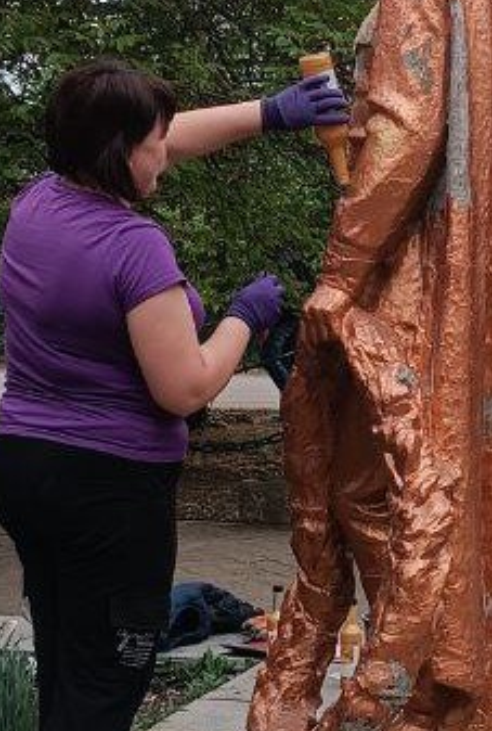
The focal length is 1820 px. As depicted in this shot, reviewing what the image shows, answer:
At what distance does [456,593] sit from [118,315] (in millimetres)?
871

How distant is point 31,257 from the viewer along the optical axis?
320 centimetres

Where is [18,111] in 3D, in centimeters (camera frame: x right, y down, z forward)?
(-136, -152, 1115)

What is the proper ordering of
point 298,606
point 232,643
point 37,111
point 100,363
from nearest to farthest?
point 100,363
point 298,606
point 232,643
point 37,111

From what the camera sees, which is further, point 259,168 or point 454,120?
point 259,168

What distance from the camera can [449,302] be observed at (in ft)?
11.5

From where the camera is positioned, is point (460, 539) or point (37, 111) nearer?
point (460, 539)

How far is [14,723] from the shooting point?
15.4 feet

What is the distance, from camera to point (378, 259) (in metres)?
3.55

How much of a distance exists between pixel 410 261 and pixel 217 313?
1123cm

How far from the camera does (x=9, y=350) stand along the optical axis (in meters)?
3.29

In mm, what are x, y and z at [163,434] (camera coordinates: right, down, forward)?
(-144, 122, 3218)

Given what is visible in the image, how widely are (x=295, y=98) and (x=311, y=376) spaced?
0.54 metres

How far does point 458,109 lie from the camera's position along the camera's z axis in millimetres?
3518

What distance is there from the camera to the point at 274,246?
11487mm

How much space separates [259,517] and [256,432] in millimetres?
6118

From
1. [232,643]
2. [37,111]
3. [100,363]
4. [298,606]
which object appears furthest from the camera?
[37,111]

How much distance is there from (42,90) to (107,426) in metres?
8.17

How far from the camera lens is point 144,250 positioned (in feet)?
10.3

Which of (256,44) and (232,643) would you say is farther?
(256,44)

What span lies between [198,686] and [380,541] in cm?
260

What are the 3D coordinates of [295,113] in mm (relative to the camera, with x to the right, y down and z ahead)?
(98, -490, 3590)

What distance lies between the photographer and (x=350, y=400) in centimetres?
366
